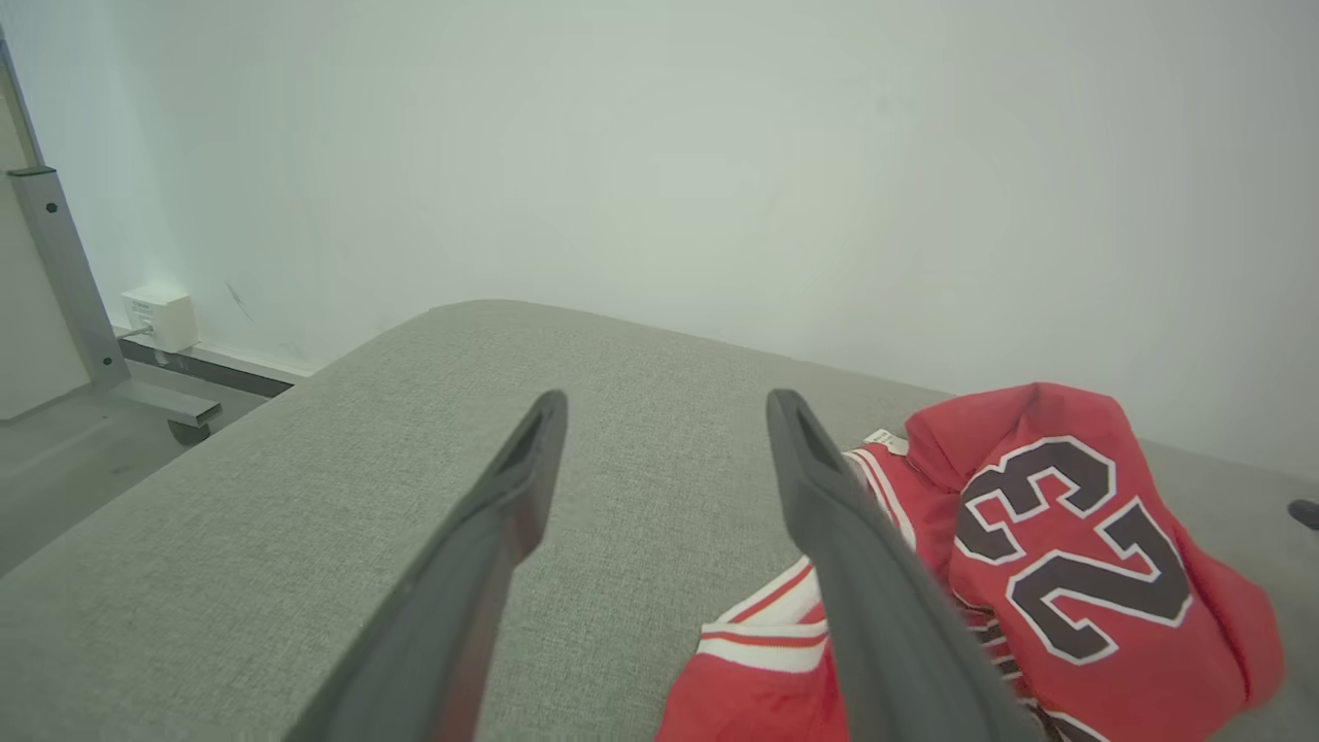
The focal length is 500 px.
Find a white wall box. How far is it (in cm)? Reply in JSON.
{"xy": [159, 317], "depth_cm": 76.1}
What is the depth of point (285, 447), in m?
0.28
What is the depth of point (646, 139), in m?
0.57
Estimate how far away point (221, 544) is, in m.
0.22
